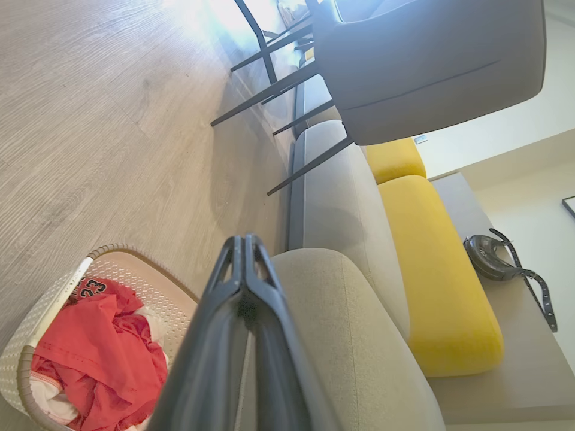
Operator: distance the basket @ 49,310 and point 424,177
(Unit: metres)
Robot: 2.31m
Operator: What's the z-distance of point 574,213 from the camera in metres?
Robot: 2.20m
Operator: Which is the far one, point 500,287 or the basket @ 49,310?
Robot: point 500,287
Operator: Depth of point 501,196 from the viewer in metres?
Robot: 2.52m
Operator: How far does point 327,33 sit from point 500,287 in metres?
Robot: 1.83m
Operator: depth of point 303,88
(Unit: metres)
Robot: 2.24m
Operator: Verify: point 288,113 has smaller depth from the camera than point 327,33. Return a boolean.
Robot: false
